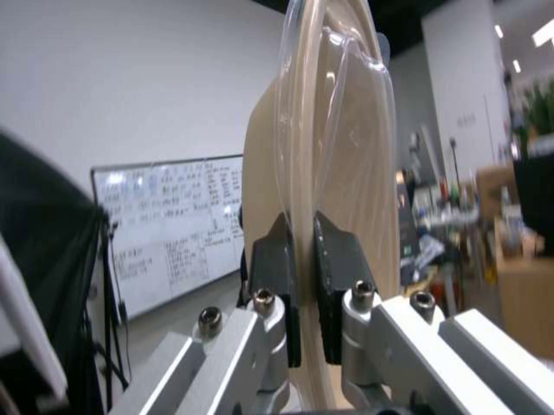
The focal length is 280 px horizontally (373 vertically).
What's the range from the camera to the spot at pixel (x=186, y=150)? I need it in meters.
~2.742 m

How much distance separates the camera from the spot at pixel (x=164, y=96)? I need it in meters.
~2.671 m

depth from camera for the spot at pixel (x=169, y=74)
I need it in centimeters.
~273.4 cm

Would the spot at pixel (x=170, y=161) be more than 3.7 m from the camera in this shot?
no

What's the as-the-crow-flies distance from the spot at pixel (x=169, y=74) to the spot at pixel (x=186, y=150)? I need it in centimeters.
~57.6 cm

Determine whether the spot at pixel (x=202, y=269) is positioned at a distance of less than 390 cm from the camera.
yes

